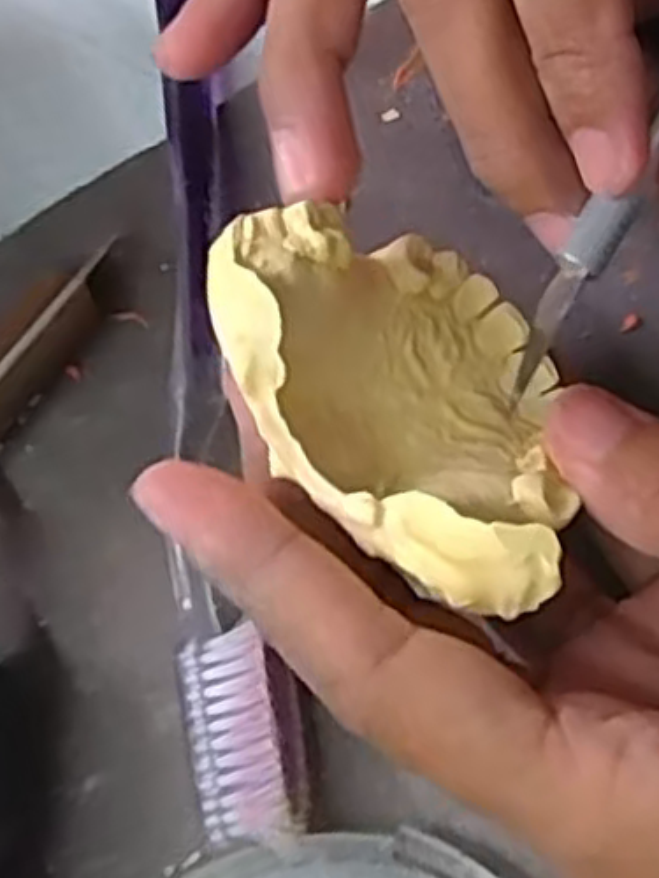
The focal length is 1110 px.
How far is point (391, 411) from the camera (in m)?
0.15
